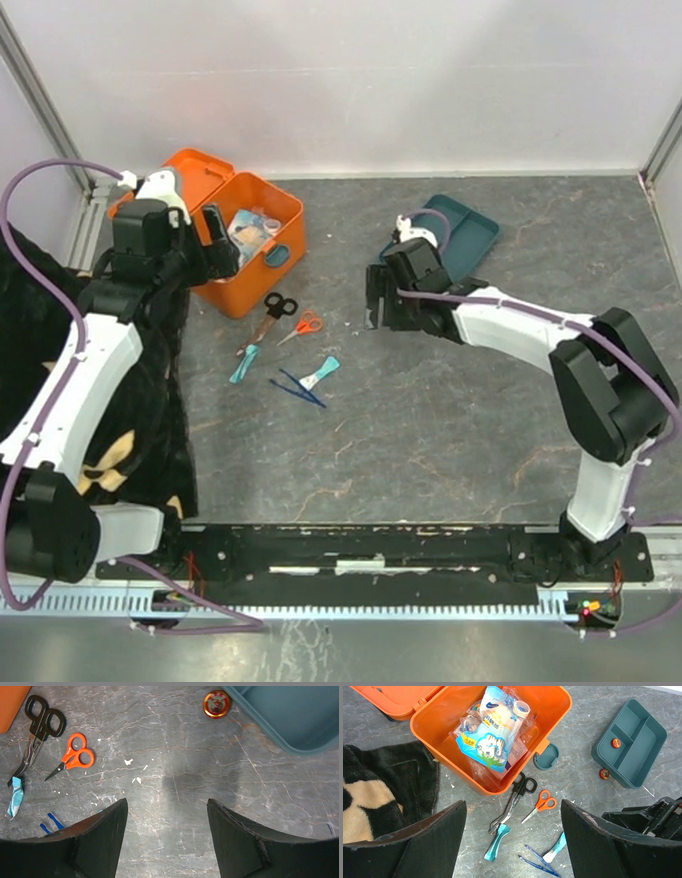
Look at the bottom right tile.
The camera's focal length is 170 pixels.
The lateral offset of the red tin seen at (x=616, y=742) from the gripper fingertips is 0.269 m right.
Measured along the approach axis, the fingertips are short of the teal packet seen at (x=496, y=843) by 0.044 m.
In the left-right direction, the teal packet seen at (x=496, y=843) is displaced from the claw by 0.034 m left.
